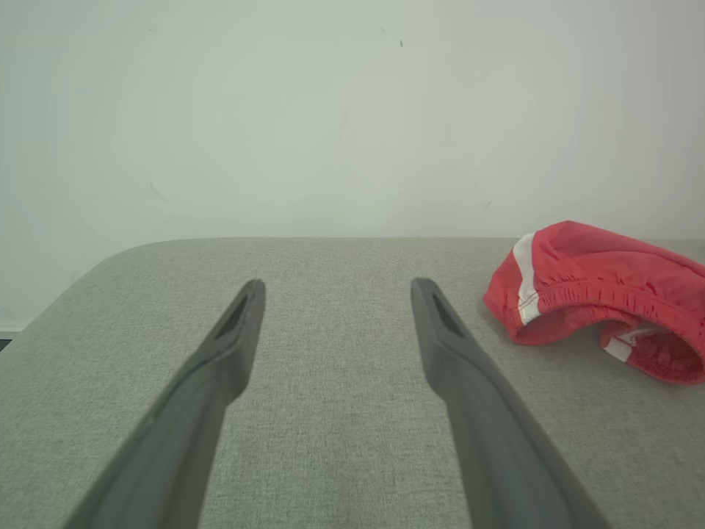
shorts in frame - 1.
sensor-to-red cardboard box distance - Red cardboard box not found.
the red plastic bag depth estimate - Not visible.
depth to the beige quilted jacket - Beige quilted jacket not found.
